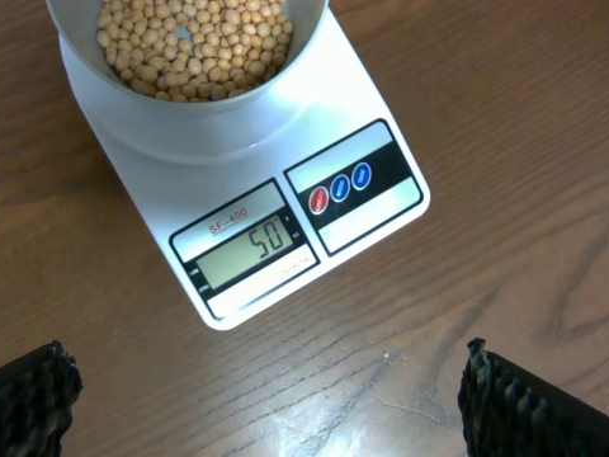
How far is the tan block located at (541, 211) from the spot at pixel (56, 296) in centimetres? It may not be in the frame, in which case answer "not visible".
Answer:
not visible
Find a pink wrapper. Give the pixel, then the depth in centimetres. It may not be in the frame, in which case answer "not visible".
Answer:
not visible
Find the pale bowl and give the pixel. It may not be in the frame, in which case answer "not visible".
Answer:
(180, 121)
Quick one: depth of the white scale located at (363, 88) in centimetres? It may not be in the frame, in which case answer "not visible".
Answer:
about 24.1 centimeters
